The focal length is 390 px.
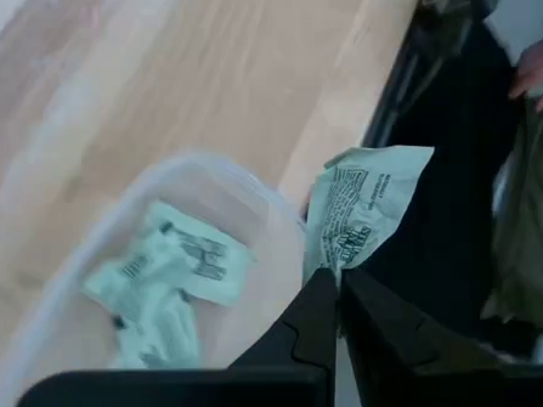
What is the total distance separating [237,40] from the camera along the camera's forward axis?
0.215 m

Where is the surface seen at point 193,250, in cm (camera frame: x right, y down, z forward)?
(-3.6, 2.2, 18.6)

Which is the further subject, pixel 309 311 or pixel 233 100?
pixel 233 100

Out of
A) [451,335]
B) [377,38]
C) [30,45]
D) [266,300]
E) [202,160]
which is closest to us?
[451,335]

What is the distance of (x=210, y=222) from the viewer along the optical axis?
20.7 cm

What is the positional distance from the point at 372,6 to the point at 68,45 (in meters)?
0.192

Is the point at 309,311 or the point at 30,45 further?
the point at 30,45

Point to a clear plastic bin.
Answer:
[52,304]

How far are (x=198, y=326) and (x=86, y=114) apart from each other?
0.114 m

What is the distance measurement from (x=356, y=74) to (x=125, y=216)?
0.171 meters

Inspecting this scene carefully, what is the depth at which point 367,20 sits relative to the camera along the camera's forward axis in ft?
0.867

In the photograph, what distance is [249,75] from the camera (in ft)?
0.718

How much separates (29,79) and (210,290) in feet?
0.389

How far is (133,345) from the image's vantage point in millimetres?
178

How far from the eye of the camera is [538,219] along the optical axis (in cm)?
53.6

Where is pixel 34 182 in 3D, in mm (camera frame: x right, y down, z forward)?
(-98, -8, 168)

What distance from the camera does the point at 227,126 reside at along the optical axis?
0.697 feet

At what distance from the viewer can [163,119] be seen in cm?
19.5
